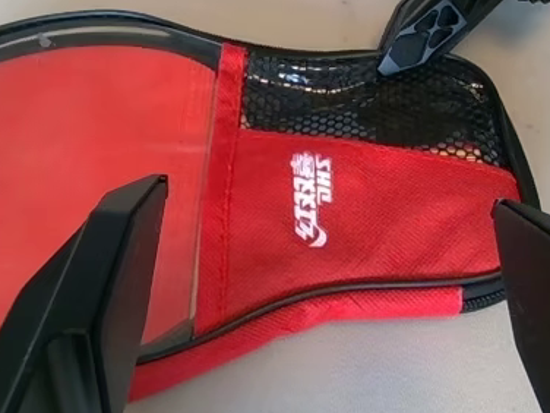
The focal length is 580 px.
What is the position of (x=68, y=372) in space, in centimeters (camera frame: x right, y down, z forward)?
(-2.9, 2.3, 8.1)

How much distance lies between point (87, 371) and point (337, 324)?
144mm

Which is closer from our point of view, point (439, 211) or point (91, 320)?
point (91, 320)

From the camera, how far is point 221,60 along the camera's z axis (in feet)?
0.835

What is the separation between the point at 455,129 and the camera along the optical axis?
22.9cm

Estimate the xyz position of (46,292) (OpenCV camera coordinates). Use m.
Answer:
(-0.034, 0.013, 0.086)

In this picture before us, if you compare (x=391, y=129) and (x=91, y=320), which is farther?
(x=391, y=129)

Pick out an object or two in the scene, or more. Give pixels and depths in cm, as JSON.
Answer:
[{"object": "case", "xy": [372, 248], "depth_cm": 20.7}]

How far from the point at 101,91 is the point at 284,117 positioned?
8.1cm

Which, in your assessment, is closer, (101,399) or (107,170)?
(101,399)

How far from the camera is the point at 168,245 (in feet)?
0.714

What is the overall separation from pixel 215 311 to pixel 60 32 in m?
0.147

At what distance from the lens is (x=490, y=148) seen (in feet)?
0.734

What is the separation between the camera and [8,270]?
0.707 feet

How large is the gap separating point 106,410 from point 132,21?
206 mm

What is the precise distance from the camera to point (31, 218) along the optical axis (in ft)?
0.737

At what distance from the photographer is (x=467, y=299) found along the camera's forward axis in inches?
8.07

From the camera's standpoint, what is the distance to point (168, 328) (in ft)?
0.666
